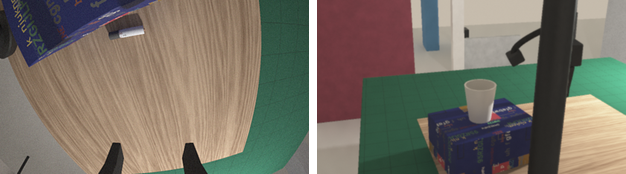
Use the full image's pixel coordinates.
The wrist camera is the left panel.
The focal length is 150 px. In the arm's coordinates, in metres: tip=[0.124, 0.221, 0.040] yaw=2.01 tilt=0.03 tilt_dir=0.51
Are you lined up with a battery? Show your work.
Battery: pixel (126, 32)
Spot straight below the gripper: (152, 88)
Gap right in the picture ~ -0.031 m
Gap up in the picture ~ 0.082 m
Picture right, in the arm's axes = (cos(yaw), sin(yaw)) = (cos(2.01), sin(2.01)) = (-0.425, 0.905)
Picture up, in the arm's axes = (-sin(yaw), cos(yaw)) = (-0.905, -0.425)
Move = gap right * picture right + gap up * picture up = -0.031 * (-0.425, 0.905) + 0.082 * (-0.905, -0.425) = (-0.061, -0.063) m
New position = tip + move = (0.124, 0.221) + (-0.061, -0.063) = (0.063, 0.158) m
Distance to move = sqrt((-0.061)**2 + (-0.063)**2) = 0.088 m
Lined up (within 0.02 m)? 0.088 >= 0.02, so no
